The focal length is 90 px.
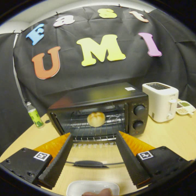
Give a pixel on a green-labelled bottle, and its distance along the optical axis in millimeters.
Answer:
(34, 114), 415 millimeters

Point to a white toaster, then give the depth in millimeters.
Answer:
(161,102), 277 millimeters

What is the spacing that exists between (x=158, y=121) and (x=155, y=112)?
58 mm

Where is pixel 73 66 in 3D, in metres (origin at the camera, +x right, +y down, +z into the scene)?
(-0.186, -0.279, 0.610)

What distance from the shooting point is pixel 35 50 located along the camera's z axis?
549 mm

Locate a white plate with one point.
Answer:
[91, 186]

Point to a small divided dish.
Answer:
(185, 108)

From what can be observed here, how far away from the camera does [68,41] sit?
559 mm

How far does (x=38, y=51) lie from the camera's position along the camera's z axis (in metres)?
0.558

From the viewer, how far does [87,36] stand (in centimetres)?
55.4

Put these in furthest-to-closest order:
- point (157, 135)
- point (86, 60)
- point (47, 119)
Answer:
point (86, 60) > point (47, 119) > point (157, 135)

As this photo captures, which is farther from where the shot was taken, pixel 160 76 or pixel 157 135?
pixel 160 76

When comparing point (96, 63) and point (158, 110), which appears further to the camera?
point (96, 63)

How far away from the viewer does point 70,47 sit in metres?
0.574

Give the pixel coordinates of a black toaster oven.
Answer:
(98, 108)

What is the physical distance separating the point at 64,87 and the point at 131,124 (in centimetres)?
57.1

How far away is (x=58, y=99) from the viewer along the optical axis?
668 millimetres

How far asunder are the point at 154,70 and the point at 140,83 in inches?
7.69

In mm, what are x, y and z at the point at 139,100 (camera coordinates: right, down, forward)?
(114, 8, 221)

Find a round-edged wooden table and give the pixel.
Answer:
(170, 136)

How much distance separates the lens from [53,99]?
0.667 m

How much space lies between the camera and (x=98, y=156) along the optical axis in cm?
23.2

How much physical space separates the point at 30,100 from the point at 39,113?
184 millimetres
